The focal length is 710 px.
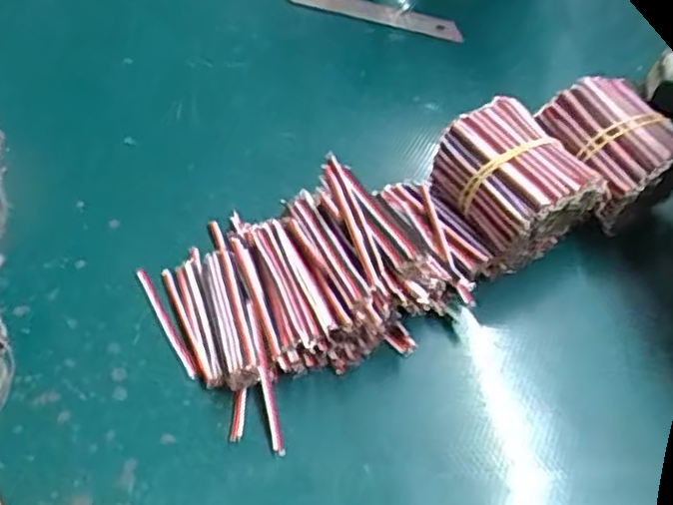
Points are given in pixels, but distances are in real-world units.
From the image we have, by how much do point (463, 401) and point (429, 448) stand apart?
2.0 centimetres

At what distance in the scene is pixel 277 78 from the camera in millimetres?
333

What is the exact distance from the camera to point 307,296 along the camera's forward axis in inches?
8.75

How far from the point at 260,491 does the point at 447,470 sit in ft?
0.177

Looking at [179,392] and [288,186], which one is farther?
[288,186]

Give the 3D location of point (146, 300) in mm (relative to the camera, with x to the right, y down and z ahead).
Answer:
(-64, 16, 238)

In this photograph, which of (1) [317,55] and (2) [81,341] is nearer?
(2) [81,341]

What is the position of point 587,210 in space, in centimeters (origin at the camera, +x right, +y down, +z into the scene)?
(8.9, -1.5, 24.9)

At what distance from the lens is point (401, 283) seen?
21.5 cm

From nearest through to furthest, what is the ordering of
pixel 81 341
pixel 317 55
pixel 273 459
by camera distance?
pixel 273 459 → pixel 81 341 → pixel 317 55

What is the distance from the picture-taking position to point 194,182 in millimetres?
282

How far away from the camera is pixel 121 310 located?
0.770 feet

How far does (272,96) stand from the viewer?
323 millimetres

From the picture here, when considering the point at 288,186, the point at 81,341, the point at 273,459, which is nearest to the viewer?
the point at 273,459

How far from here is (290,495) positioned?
19.8 centimetres

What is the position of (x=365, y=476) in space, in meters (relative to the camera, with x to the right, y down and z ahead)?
(0.008, 0.064, 0.202)

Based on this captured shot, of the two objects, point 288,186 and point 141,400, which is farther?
point 288,186

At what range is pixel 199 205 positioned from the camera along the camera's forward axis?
27.3 centimetres

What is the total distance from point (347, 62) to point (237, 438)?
0.198 metres

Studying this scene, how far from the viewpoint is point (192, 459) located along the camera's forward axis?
0.204 m

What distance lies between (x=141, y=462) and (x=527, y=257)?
0.472 feet

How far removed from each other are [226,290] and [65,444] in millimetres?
67

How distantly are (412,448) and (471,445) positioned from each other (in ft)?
0.058
